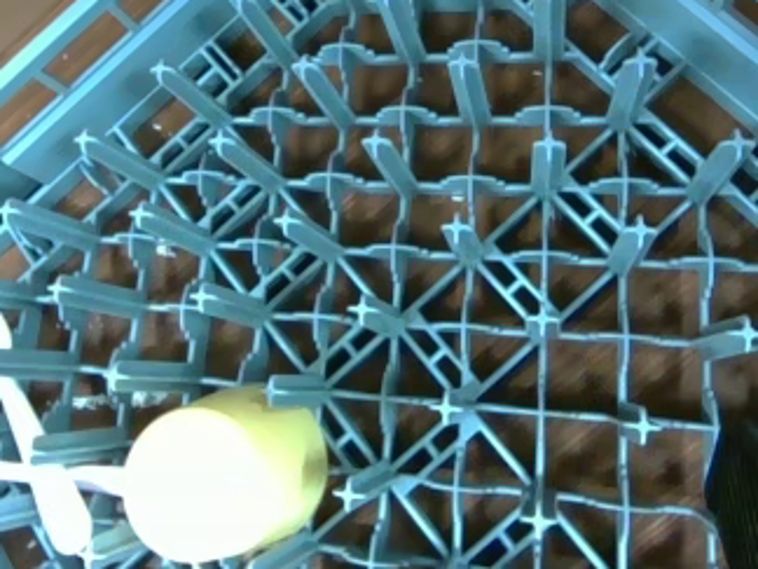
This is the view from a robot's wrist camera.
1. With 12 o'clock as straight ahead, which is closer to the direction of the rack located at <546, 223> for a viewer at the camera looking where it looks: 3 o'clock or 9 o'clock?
3 o'clock
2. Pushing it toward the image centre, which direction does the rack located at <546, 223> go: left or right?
left
